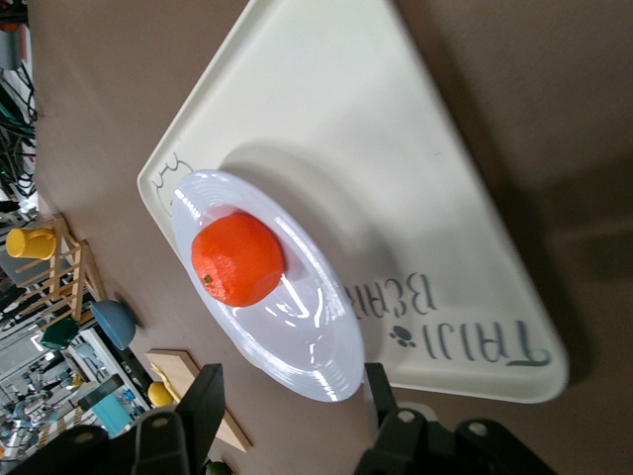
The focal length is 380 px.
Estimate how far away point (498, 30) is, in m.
0.147
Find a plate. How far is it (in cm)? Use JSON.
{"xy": [300, 333], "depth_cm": 36.0}
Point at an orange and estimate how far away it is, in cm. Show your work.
Position in the image: (235, 251)
Edge pixels: (214, 222), (263, 297)
Size in pixels = √((263 − 214)² + (297 − 222)²) = 90 px
Actual size ≈ 7.0 cm
Depth = focal length × actual size ÷ size in pixels = 380 × 7.0 ÷ 90 = 29.6 cm
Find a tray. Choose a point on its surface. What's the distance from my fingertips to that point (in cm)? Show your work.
Where the fingertips would meet: pixel (293, 378), depth ≈ 16.4 cm
Tray: pixel (315, 104), depth ≈ 22.2 cm
Forward = object depth − fingertip depth = 22.2 − 16.4 = 5.8 cm
Right of the fingertips ≈ 0.9 cm
Down from the fingertips ≈ -13.8 cm
Distance = √(forward² + right² + down²) = √(5.8² + 0.9² + (-13.8)²) = 15.0 cm
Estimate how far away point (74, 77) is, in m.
0.447
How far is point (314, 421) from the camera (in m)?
0.474
